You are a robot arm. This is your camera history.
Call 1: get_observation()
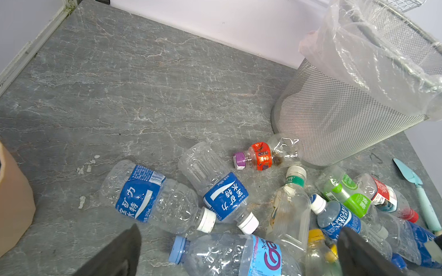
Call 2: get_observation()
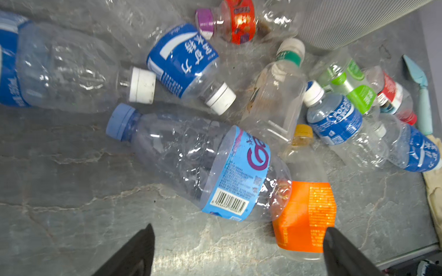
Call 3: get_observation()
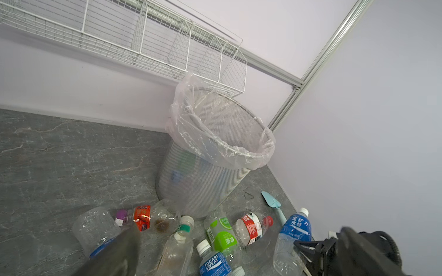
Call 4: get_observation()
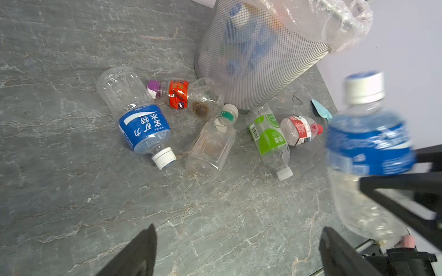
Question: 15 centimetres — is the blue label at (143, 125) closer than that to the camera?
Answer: No.

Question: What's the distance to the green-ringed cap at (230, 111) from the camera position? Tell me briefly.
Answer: I'd estimate 42.3 centimetres.

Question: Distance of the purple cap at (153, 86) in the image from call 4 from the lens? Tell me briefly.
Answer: Looks like 37.0 centimetres.

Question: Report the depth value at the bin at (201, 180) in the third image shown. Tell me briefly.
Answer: I'd say 49.3 centimetres.

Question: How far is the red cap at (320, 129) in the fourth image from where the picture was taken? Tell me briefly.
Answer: I'd estimate 57.2 centimetres.

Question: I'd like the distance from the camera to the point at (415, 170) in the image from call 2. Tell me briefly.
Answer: The point at (415, 170) in the image from call 2 sits about 36.6 centimetres away.

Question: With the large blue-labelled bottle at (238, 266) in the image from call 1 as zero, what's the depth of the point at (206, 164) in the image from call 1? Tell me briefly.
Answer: Estimated 4.8 centimetres.

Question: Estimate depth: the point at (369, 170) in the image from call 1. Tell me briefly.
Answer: Looks like 54.3 centimetres.

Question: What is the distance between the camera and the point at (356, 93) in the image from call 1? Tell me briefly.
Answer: About 29.9 centimetres.

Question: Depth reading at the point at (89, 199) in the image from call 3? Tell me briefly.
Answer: Somewhere near 50.3 centimetres.

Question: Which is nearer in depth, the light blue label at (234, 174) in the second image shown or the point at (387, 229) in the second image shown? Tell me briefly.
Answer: The light blue label at (234, 174) in the second image shown sits closer.

